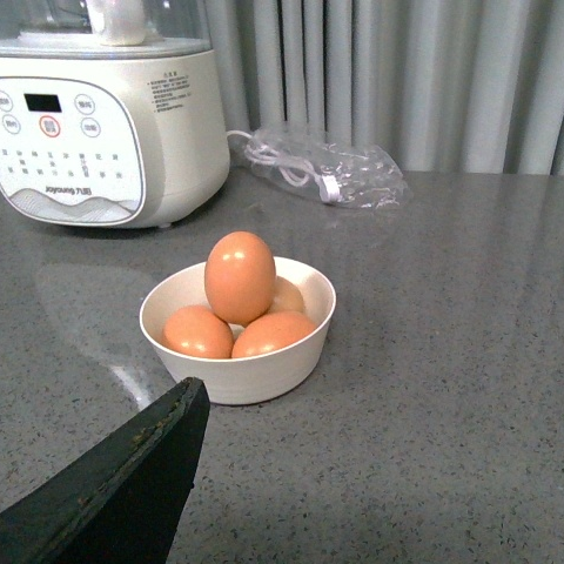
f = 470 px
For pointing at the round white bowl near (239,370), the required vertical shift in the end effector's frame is down.
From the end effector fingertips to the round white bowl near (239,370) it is 16.4 centimetres.
